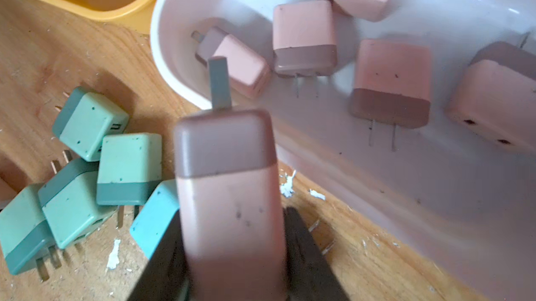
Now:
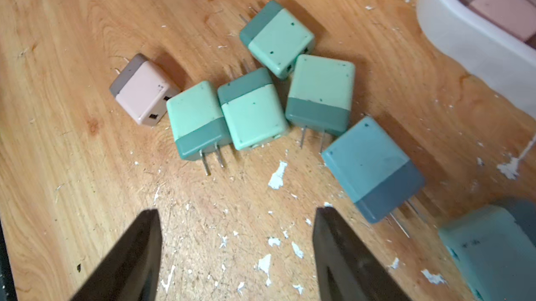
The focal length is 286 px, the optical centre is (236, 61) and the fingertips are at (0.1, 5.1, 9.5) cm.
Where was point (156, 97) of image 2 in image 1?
out of view
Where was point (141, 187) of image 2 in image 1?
out of view
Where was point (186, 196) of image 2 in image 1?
out of view
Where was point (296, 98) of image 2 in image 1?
[101, 183]
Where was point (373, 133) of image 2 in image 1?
[163, 199]
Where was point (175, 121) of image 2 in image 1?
[3, 238]
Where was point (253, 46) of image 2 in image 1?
[63, 139]
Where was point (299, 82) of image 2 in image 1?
[102, 166]
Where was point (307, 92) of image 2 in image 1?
[109, 175]
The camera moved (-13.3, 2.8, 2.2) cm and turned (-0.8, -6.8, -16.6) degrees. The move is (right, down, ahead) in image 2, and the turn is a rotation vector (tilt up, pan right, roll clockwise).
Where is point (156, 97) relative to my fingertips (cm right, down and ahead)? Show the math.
In image 1: out of view, so can't triangulate
Depth: about 22.9 cm
Right of the camera: about -6.4 cm
Down from the camera: about 2.7 cm
From the fingertips = (right, down, depth) - fingertips = (-6.4, 2.7, 22.9) - (0.1, 5.1, 9.5) = (-6.5, -2.4, 13.4) cm
Would closing now pinch that exact spot? no
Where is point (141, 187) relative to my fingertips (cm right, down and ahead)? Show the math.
In image 1: out of view, so can't triangulate
Depth: about 23.6 cm
Right of the camera: about -7.8 cm
Down from the camera: about 9.8 cm
From the fingertips = (right, down, depth) - fingertips = (-7.8, 9.8, 23.6) - (0.1, 5.1, 9.5) = (-7.9, 4.7, 14.1) cm
Would closing now pinch that exact spot? no
